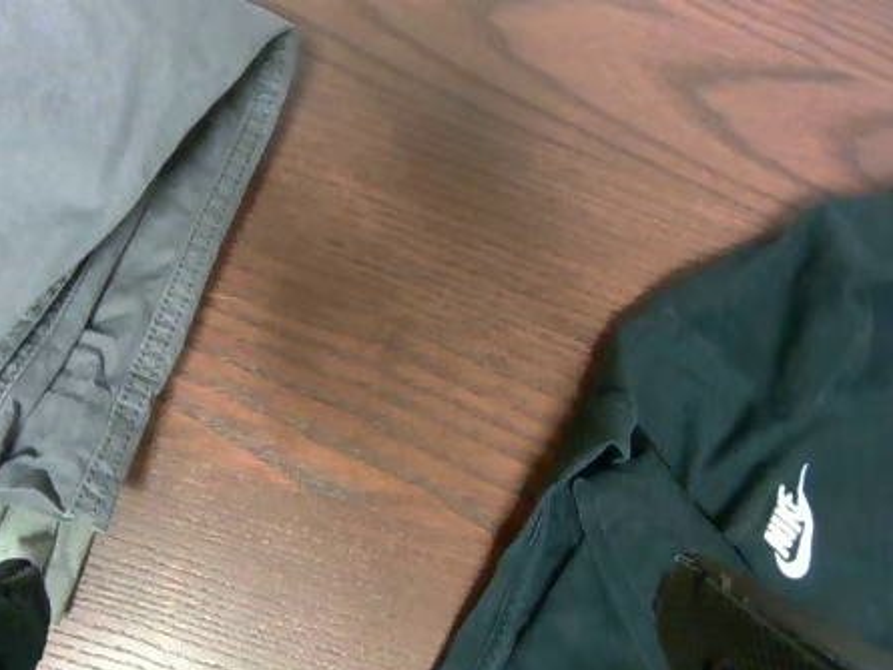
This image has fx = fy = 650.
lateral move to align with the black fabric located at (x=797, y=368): Right: 20.3 cm
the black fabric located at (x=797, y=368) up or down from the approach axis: Down
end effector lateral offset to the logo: Right: 19.3 cm
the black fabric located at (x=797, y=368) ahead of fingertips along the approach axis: 19.5 cm
